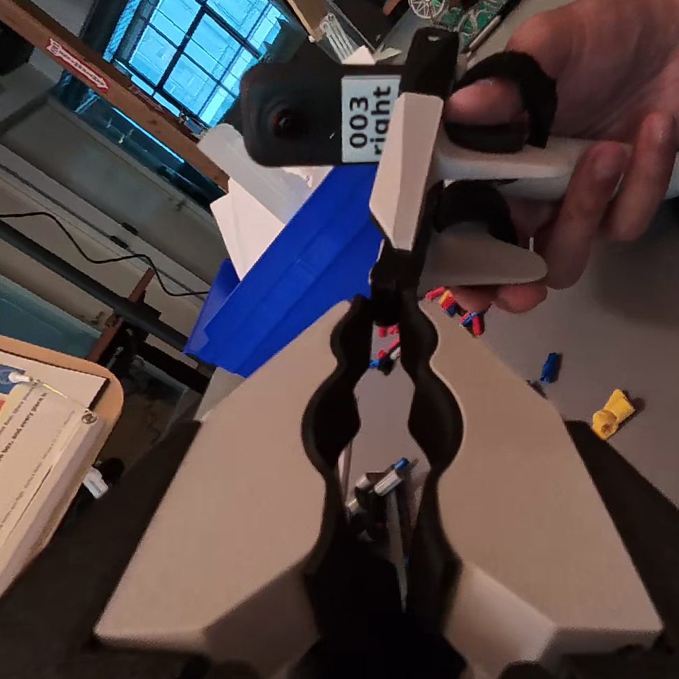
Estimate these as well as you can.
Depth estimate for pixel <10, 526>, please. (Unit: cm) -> About 46.1 cm from the camera.
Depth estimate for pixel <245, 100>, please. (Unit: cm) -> Depth: 27.1 cm.
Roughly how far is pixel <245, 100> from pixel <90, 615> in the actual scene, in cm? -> Roughly 24.8 cm in a straight line.
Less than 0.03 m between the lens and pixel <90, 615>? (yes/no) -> no
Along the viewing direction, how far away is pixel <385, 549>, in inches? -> Approximately 10.8 in.
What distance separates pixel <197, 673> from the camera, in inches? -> 2.4 in from the camera.
